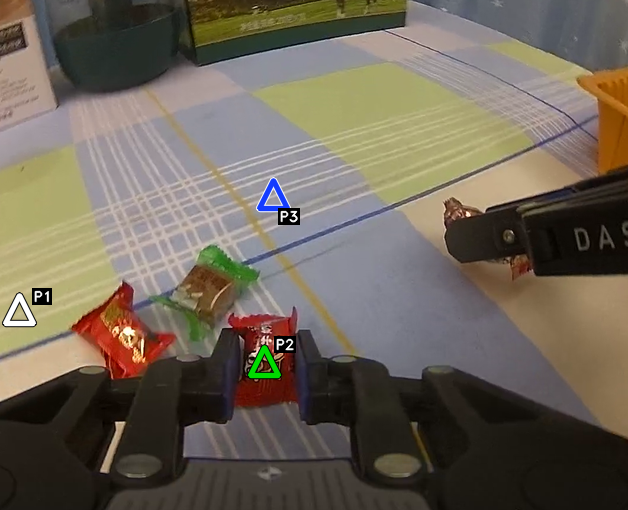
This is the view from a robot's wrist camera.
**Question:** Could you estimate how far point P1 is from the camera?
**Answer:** approx. 7.0 in

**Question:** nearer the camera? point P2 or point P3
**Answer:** point P2

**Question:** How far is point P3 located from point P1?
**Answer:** approx. 5.8 in

